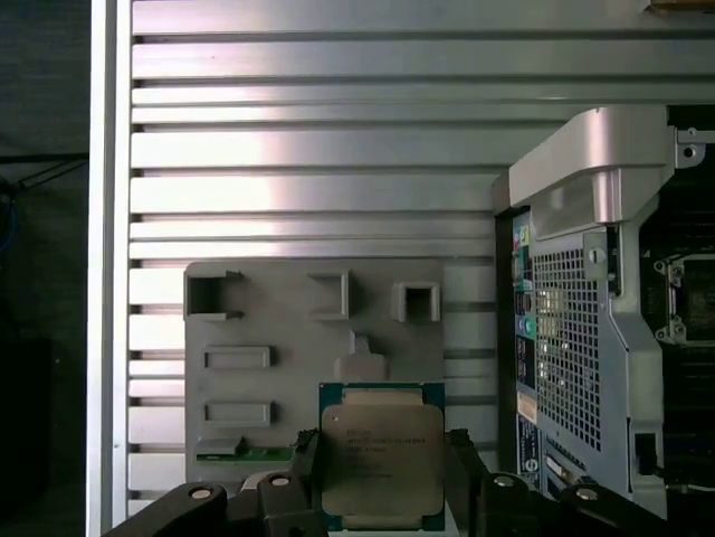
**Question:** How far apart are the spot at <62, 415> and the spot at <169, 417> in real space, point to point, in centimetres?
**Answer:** The distance is about 107.6 centimetres.

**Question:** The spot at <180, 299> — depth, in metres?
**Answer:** 0.383 metres from the camera.

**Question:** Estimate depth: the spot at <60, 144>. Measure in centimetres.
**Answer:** It's about 125.1 centimetres away.

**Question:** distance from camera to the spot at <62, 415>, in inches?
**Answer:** The camera is 47.3 inches from the spot at <62, 415>.

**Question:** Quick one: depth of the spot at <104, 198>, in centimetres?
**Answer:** 38.6 centimetres from the camera.

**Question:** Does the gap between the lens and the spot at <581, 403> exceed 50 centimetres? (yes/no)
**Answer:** no

